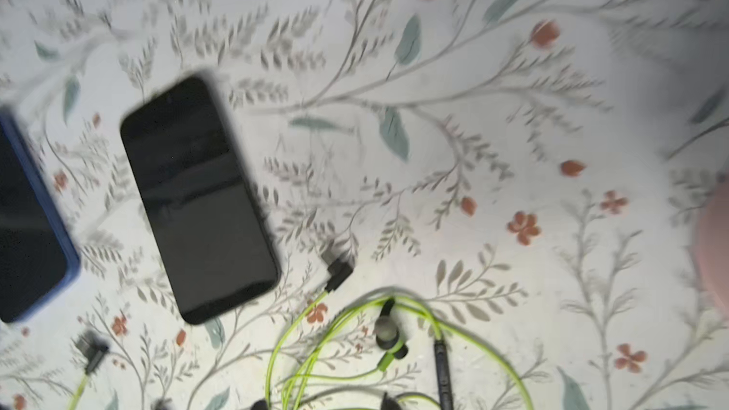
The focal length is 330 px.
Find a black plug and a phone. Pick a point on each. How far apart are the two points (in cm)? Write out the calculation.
Black plug: pixel (90, 344), depth ≈ 22.3 cm
Phone: pixel (203, 213), depth ≈ 21.2 cm
Offset in the image plane ≈ 11.7 cm
Depth offset = 22.3 - 21.2 = 1.1 cm
Straight-line distance = √(offset in the image plane² + depth offset²) = √(11.7² + 1.1²) = 11.8 cm
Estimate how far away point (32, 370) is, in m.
0.235
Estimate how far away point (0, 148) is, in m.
0.246
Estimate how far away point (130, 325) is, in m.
0.224
